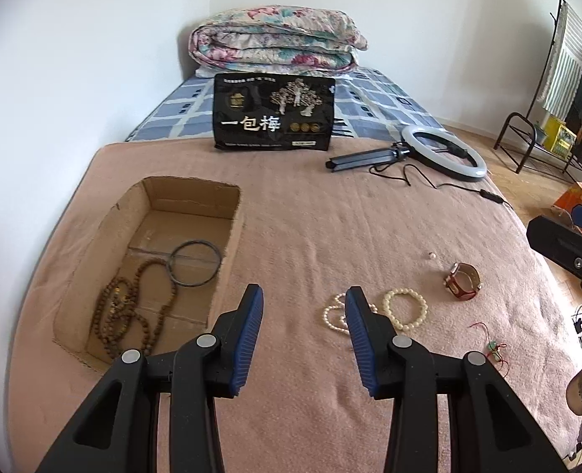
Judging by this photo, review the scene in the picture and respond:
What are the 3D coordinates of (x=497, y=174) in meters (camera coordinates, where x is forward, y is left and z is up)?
(1.212, -1.311, 0.386)

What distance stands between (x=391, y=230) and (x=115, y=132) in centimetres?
68.2

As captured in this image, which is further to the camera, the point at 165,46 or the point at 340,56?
the point at 340,56

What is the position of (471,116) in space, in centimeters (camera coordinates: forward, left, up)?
(150.5, -142.9, 94.5)

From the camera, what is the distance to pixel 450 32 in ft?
3.39

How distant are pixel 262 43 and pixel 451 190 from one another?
35.69 inches

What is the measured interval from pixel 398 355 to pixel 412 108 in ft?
3.39

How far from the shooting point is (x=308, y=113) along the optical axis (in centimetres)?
45.8

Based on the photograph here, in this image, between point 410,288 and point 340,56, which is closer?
point 410,288

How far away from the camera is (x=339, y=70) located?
3.098 ft

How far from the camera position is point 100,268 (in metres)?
0.26

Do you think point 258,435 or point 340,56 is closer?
point 258,435

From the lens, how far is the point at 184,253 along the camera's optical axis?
12.50 inches

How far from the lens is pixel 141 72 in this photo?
22.37 inches

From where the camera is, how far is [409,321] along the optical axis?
27.7 centimetres

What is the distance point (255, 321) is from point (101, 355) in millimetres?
251

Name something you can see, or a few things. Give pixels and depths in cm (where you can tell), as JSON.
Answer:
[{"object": "cardboard box", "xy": [226, 231]}, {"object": "green charm", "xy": [493, 346], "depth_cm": 24.5}, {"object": "cream bead bracelet", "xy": [406, 310]}, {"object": "dark bangle", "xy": [195, 262]}, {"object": "red-strapped watch", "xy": [464, 281], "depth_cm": 31.5}, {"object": "small pearl", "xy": [432, 256], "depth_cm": 33.9}]

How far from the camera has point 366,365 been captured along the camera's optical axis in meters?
0.08
